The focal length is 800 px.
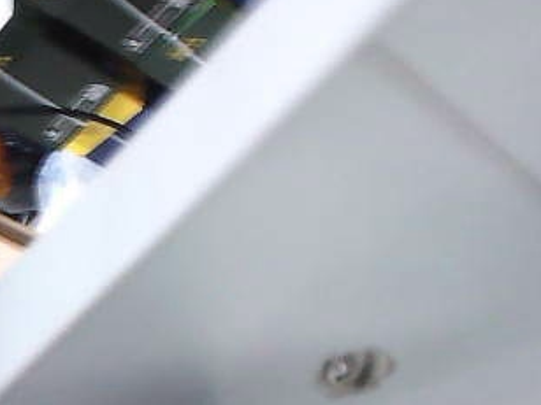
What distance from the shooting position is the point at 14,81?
1.622 meters

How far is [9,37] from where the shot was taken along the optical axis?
5.139ft

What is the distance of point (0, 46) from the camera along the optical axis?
1573mm

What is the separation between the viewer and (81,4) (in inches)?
60.71

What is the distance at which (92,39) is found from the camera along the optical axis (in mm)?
1619
